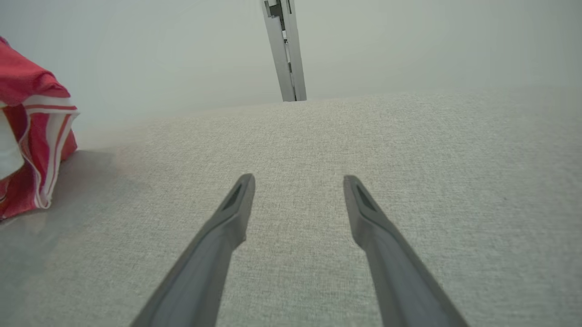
Seen from the camera, the spot at pixel [88, 179] lies at a depth of 11.5 inches.
Between the spot at pixel [115, 132] and the spot at pixel [256, 138], the more distant from the lens is the spot at pixel [115, 132].
The spot at pixel [469, 16] sits 19.4 inches from the camera.
Between the spot at pixel [305, 239] and the spot at pixel [474, 136], the one that lies farther from the camera is the spot at pixel [474, 136].
